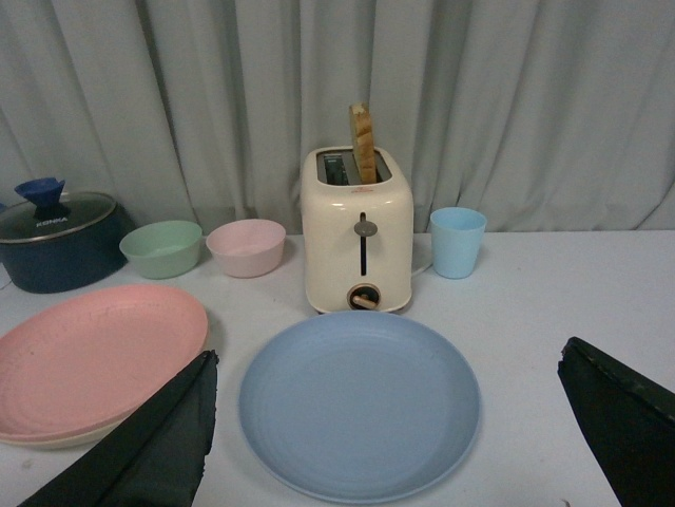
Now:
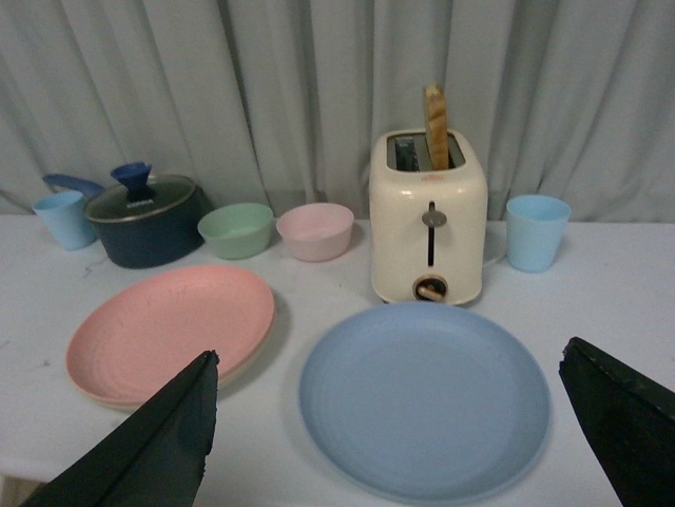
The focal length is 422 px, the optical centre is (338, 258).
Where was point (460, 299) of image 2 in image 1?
[392, 306]
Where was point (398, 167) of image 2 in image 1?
[328, 181]
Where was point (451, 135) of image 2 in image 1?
[377, 152]
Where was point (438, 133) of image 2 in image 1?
[365, 149]
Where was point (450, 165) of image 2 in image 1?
[378, 179]
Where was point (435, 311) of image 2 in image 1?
[369, 318]
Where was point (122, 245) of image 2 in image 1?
[30, 268]
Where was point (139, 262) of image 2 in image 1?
[52, 285]
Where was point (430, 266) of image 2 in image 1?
[363, 276]
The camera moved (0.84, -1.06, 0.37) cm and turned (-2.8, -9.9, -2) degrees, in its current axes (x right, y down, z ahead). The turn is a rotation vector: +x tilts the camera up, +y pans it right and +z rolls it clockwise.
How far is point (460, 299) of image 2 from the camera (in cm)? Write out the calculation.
Match in image 1: (392, 306)
Lens distortion: small
With the camera's turn undone = (392, 306) rotated by (2.8, 9.9, 2) degrees = (467, 290)
Parallax in y = 290 - 299 = -9 px, too small to triangulate
Depth ~ 49.2 cm
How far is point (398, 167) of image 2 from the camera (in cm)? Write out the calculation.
Match in image 1: (328, 181)
Lens distortion: small
With the camera's turn undone = (328, 181) rotated by (2.8, 9.9, 2) degrees = (405, 159)
Parallax in y = 159 - 167 = -8 px, too small to triangulate
Depth ~ 50.4 cm
